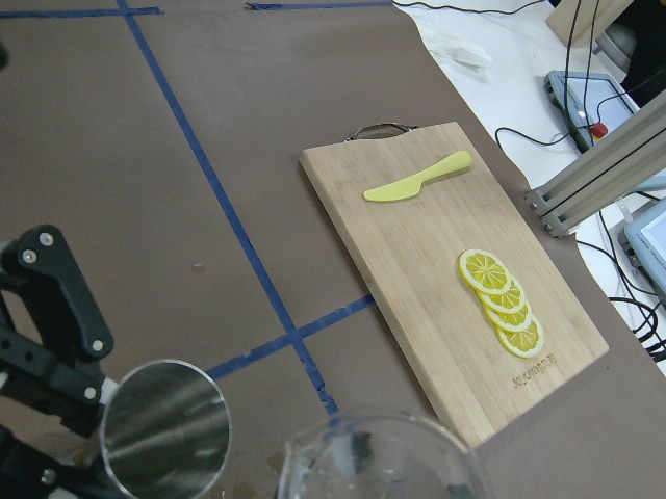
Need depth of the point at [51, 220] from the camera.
390 mm
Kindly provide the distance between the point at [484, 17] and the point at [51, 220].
986 mm
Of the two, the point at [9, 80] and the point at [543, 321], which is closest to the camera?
the point at [9, 80]
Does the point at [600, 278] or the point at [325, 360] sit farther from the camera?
the point at [600, 278]
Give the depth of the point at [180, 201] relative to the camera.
443 mm
